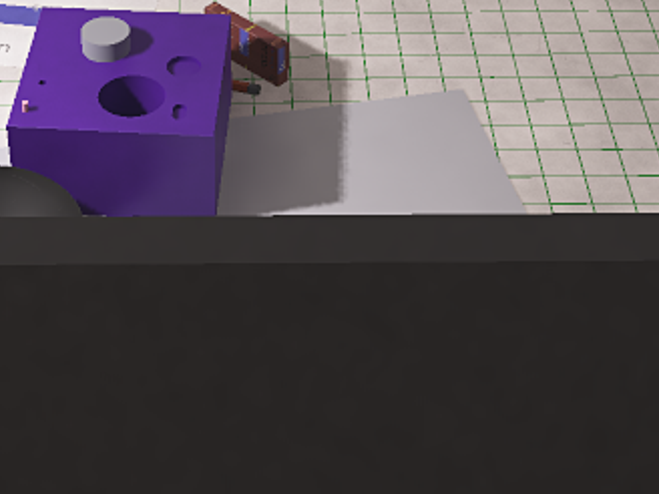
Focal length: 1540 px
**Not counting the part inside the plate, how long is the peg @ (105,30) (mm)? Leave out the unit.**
15

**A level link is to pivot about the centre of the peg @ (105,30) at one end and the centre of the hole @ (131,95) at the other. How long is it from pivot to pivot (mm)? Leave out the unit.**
58

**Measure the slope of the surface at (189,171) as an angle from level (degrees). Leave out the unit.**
90

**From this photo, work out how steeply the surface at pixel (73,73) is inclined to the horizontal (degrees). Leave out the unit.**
0

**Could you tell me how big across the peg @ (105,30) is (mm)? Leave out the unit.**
34

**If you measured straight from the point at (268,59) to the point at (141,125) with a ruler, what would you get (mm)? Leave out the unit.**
178

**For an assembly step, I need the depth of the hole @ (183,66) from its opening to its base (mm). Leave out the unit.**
4

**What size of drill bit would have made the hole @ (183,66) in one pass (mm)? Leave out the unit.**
24

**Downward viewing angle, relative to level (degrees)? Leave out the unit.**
43

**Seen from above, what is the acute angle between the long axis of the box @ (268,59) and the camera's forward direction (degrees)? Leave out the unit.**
51

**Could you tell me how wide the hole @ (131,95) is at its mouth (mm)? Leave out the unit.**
45

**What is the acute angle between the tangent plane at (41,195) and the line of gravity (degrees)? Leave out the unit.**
31

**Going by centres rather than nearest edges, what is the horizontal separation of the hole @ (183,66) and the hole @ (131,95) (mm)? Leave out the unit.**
47

